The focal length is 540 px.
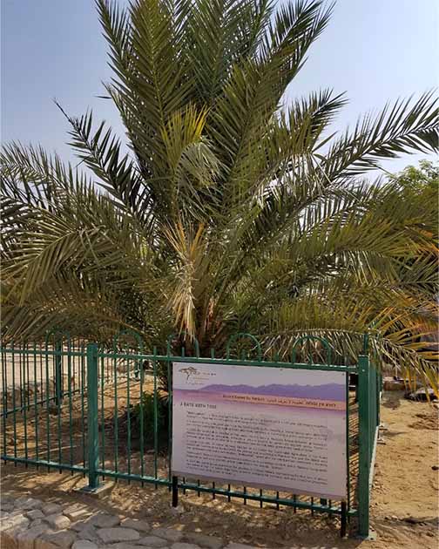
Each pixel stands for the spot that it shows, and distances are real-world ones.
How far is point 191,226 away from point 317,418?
2733mm

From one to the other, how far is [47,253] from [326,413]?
2839 millimetres

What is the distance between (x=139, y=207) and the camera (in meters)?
6.48

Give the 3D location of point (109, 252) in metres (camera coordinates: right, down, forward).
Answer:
(-1.16, -0.23, 5.68)

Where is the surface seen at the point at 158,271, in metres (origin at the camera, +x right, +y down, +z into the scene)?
(-0.67, -0.03, 6.02)

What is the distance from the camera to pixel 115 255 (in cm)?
561

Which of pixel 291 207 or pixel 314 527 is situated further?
pixel 291 207

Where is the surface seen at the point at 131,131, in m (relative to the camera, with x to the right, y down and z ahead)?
(-1.05, -1.70, 6.41)

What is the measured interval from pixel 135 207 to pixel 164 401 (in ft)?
8.14

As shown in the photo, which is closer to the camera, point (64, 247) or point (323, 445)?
point (323, 445)

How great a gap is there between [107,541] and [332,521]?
171cm

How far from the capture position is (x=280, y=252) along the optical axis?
5836mm

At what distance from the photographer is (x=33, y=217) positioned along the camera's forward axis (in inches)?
248

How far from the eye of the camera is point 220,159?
6.04m

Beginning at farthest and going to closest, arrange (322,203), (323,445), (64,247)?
(322,203) > (64,247) > (323,445)

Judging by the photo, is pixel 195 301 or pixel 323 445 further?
pixel 195 301

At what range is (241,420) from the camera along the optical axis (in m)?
4.21

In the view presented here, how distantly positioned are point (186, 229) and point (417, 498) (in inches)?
139

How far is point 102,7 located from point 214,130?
1977 mm

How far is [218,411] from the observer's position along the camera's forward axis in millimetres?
4301

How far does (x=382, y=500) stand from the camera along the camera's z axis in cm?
488

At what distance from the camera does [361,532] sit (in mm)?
3969

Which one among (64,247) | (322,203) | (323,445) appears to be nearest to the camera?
(323,445)
